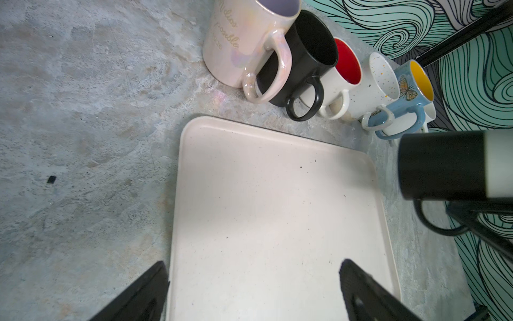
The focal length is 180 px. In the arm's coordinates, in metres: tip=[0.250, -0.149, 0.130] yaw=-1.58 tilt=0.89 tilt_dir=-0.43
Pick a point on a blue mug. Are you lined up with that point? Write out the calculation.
Blue mug: pixel (415, 88)
Where the gripper would land if it went straight down: (201, 250)
Offset right in the picture ≈ 0.333 m
Offset up in the picture ≈ 0.239 m
Picture right, in the arm's axes = (cos(yaw), sin(yaw)) = (cos(-1.58), sin(-1.58)) = (-0.009, -1.000)
Picture up, in the arm's axes = (-sin(yaw), cos(yaw)) = (1.000, -0.009)
Move = offset right · picture right + offset up · picture up = 0.333 · (-0.009, -1.000) + 0.239 · (1.000, -0.009) = (0.236, -0.335) m
Goal = tip + move = (0.250, -0.149) + (0.236, -0.335) = (0.486, -0.484) m
Distance to move = √(0.236² + (-0.335)²) = 0.410 m
Lined up (within 0.02 m)? 0.410 ≥ 0.02, so no
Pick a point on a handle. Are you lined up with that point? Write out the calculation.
Handle: pixel (276, 42)
Where the gripper would land if it went straight down: (201, 250)
Offset right in the picture ≈ 0.041 m
Offset up in the picture ≈ 0.193 m
Picture right, in the arm's axes = (cos(yaw), sin(yaw)) = (cos(-1.58), sin(-1.58)) = (-0.009, -1.000)
Picture up, in the arm's axes = (-sin(yaw), cos(yaw)) = (1.000, -0.009)
Move = offset right · picture right + offset up · picture up = 0.041 · (-0.009, -1.000) + 0.193 · (1.000, -0.009) = (0.193, -0.043) m
Goal = tip + move = (0.250, -0.149) + (0.193, -0.043) = (0.443, -0.192) m
Distance to move = √(0.193² + (-0.043)²) = 0.198 m
Lined up (within 0.02 m)? 0.198 ≥ 0.02, so no
